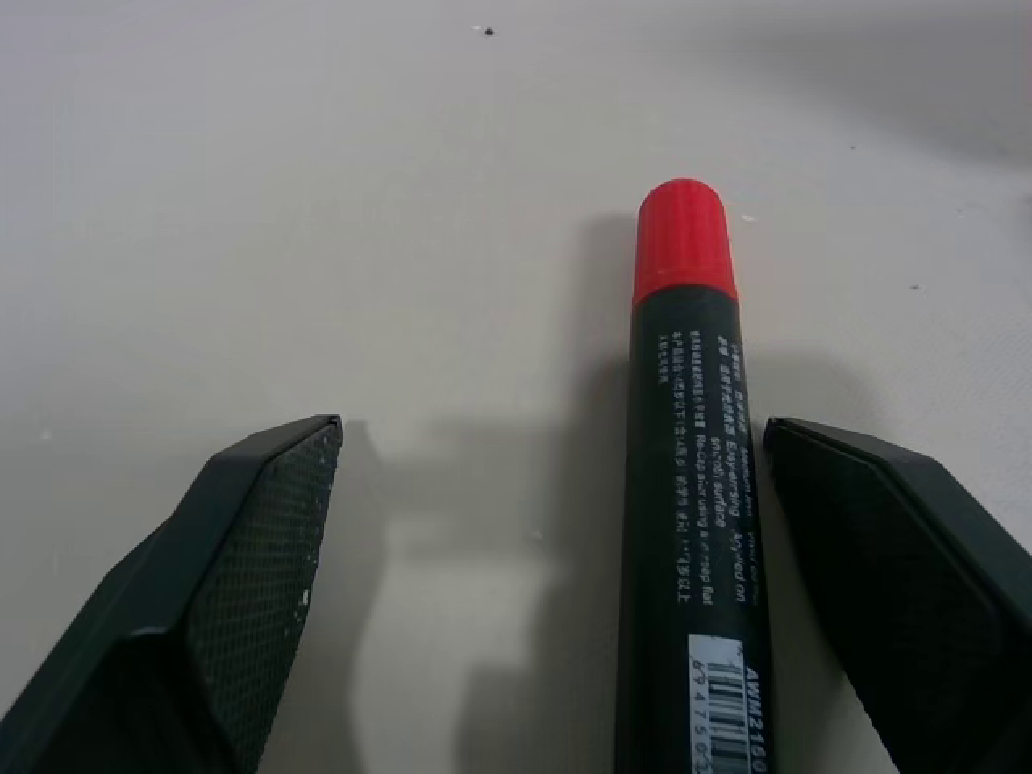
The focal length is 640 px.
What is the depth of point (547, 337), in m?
0.118
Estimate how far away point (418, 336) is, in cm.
12.0
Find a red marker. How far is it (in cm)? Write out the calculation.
Location: (689, 486)
Edges: (626, 476), (753, 476)
Span in the image = 753 − 626 = 127 px
Actual span ≈ 1.7 cm
Depth = focal length × actual span ÷ span in the image = 640 × 1.7 ÷ 127 = 8.6 cm
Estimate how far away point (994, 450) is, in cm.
10.3
